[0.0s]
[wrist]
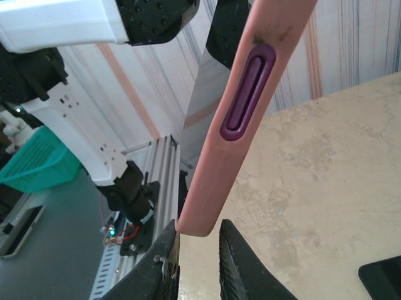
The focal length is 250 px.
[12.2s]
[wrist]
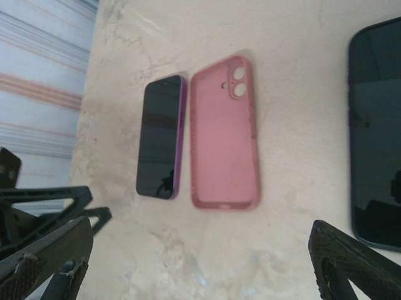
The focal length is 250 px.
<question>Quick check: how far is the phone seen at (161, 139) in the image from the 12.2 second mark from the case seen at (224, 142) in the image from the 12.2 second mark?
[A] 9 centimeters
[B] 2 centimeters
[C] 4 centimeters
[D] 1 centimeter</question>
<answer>A</answer>
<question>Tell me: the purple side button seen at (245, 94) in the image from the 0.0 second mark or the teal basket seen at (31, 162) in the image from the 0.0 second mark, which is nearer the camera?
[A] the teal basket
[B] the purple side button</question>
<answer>B</answer>
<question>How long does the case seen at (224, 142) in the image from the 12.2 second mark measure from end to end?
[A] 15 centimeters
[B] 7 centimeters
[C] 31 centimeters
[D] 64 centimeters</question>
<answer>A</answer>
